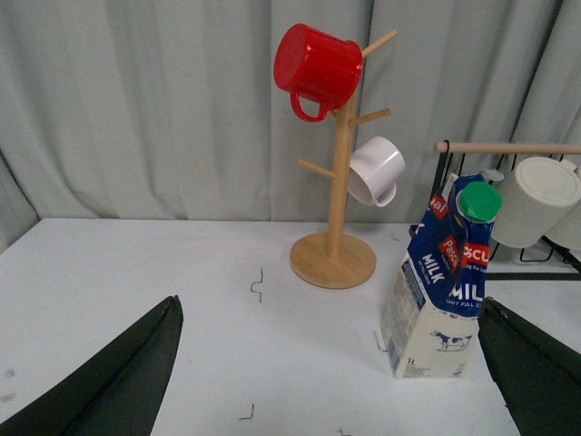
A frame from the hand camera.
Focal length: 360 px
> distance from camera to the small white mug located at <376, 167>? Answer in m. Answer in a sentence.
In this image, the depth of the small white mug located at <376, 167> is roughly 0.454 m.
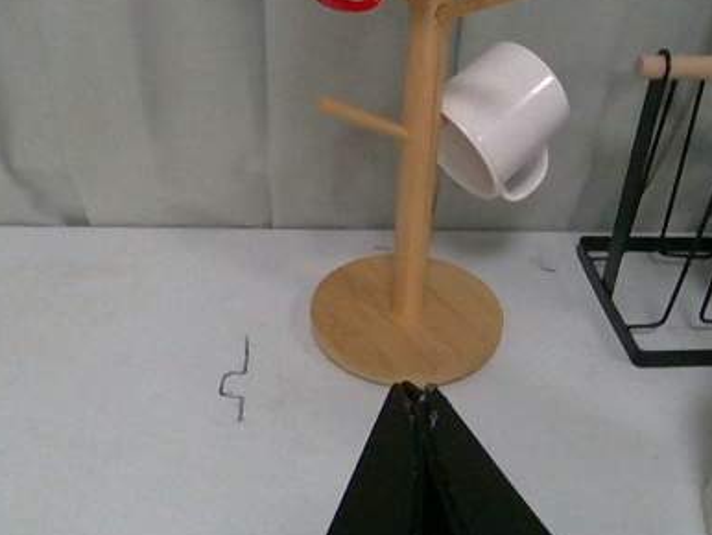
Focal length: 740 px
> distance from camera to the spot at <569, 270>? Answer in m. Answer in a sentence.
In this image, the depth of the spot at <569, 270> is roughly 0.549 m.
